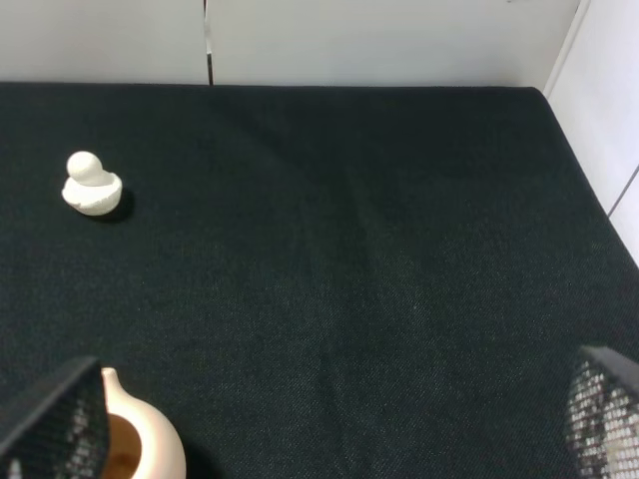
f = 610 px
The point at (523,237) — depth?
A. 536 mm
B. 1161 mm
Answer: A. 536 mm
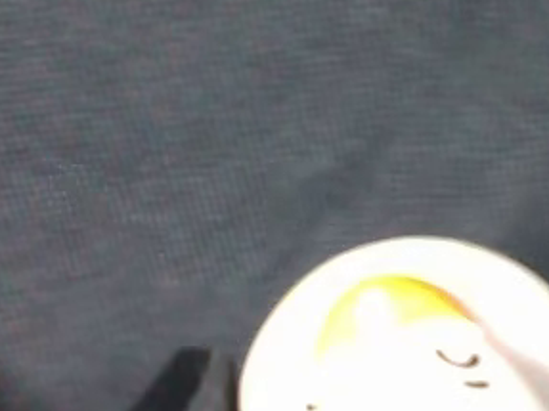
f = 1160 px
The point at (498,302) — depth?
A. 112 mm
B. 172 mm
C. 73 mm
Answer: A. 112 mm
